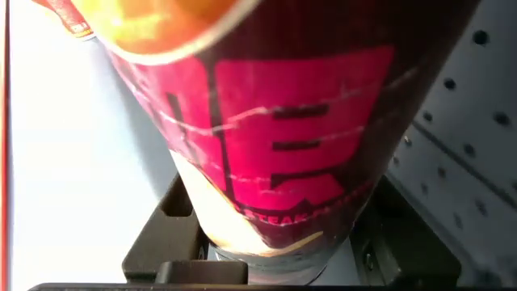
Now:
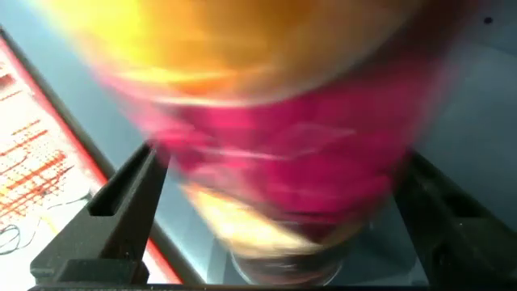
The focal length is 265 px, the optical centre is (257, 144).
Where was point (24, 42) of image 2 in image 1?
[18, 44]
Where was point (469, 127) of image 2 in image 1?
[323, 275]
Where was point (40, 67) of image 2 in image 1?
[16, 78]
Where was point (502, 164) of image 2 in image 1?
out of view
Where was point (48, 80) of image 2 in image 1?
[15, 95]
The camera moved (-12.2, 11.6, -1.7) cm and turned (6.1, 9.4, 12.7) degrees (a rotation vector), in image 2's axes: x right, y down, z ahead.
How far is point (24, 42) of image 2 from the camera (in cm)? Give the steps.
Match in image 1: (18, 44)
Lens distortion: small
With the camera's turn undone = (18, 44) rotated by (-6.1, -9.4, -12.7) degrees = (-84, 127)
Parallax in x = -84 - 24 = -108 px
Pixels from centre = -84 - 257 = -341 px
Depth = (focal length × move right - pixels from centre × move ahead) / parallax = (265 × (-12.2) - (-341) × (-1.7)) / (-108) = (-3233 - 579.7) / (-108) = -3812.7 / (-108) = 35.3 cm
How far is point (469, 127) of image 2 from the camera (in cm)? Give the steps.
Match in image 1: (323, 275)
Lens distortion: small
With the camera's turn undone = (323, 275) rotated by (-6.1, -9.4, -12.7) degrees = (312, 293)
Parallax in y = 293 - 127 = 166 px
Pixels from centre = 293 - 144 = 149 px
Depth = (focal length × move down - pixels from centre × move ahead) / parallax = (265 × 11.6 - 149 × (-1.7)) / 166 = (3074 - (-253.3)) / 166 = 3327.3 / 166 = 20.0 cm
